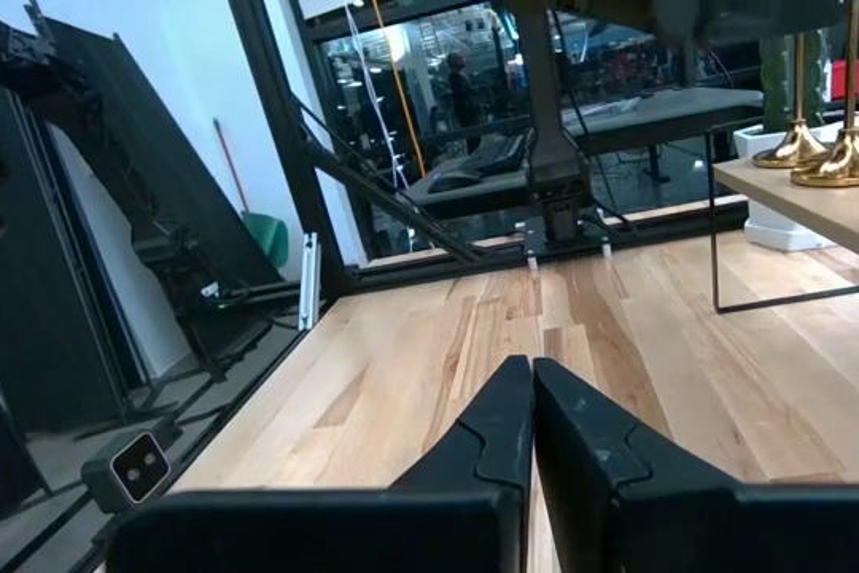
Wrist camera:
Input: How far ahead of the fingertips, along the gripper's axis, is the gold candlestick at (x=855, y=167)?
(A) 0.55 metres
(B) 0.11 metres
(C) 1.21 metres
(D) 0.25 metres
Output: (D)
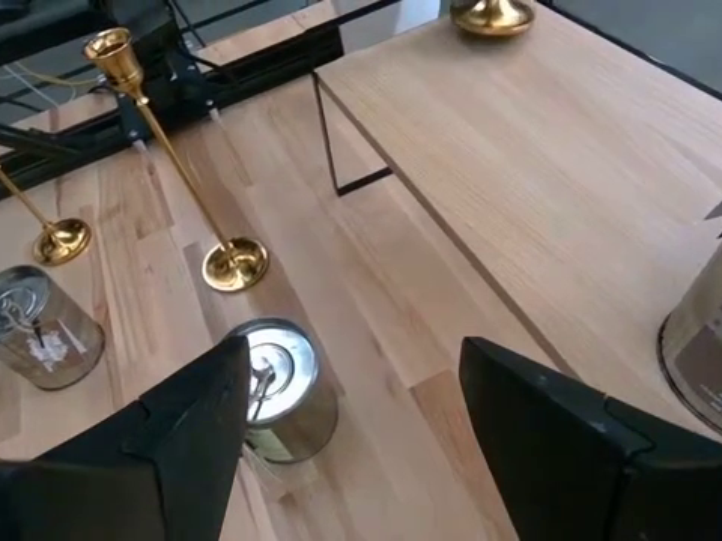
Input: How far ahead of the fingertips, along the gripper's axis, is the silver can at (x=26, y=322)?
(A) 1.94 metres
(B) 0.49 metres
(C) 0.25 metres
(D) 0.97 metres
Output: (C)
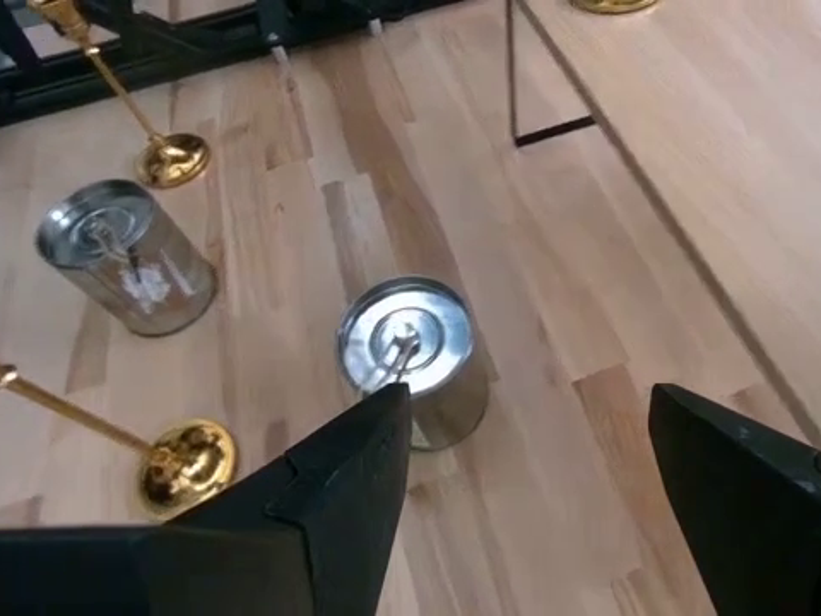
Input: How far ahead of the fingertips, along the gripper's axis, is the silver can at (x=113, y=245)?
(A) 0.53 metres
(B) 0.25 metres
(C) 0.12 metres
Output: (B)
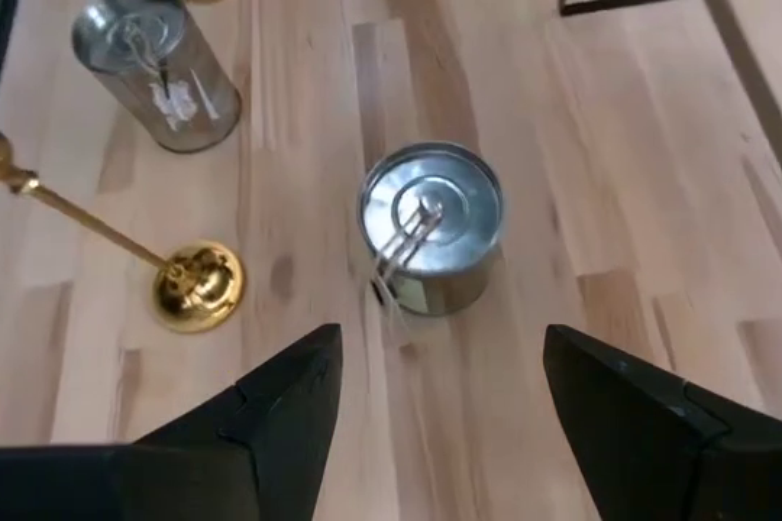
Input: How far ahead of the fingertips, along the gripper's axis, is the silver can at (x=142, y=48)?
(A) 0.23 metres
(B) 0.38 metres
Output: (A)
